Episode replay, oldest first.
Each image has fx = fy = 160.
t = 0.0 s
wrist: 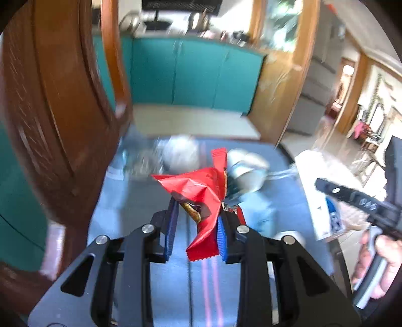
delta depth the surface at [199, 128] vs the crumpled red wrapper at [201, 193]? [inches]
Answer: 47.1 inches
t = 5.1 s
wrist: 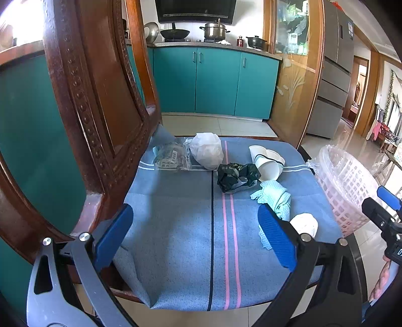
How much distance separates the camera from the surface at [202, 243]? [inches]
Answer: 7.9 inches
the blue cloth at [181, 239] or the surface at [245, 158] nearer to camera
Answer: the blue cloth at [181, 239]
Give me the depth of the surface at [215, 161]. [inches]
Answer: 11.8 inches
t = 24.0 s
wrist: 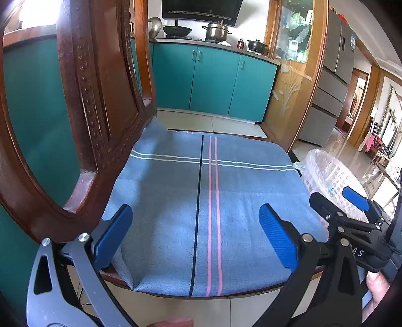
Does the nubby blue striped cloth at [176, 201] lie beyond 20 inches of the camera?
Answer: no
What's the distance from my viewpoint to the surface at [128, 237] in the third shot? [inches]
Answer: 7.3 inches
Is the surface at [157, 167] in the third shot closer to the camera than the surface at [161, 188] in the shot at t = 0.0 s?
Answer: no
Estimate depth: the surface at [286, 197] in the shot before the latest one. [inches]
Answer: 8.7 inches
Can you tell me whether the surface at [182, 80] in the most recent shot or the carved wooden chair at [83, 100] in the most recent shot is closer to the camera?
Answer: the carved wooden chair at [83, 100] in the most recent shot
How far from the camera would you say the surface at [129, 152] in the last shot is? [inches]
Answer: 9.5 inches
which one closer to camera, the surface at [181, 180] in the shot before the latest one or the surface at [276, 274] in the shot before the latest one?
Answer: the surface at [276, 274] in the shot before the latest one
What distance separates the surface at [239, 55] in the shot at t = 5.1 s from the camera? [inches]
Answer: 45.6 inches
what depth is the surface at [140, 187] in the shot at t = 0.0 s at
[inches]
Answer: 10.4 inches
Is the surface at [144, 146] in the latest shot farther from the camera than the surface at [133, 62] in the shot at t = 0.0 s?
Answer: no
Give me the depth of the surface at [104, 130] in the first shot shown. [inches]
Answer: 7.4 inches
